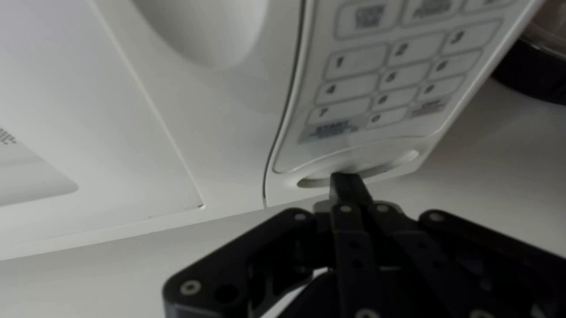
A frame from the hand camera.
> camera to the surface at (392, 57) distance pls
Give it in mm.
Estimated at 101 mm.
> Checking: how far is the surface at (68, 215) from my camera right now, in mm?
Around 143 mm.
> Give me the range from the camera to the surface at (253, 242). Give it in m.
0.105 m.
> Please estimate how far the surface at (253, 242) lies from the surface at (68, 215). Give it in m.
Around 0.093 m, point to point.
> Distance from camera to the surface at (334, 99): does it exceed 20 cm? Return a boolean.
False
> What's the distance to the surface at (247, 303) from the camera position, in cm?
Its depth is about 9.0 cm.
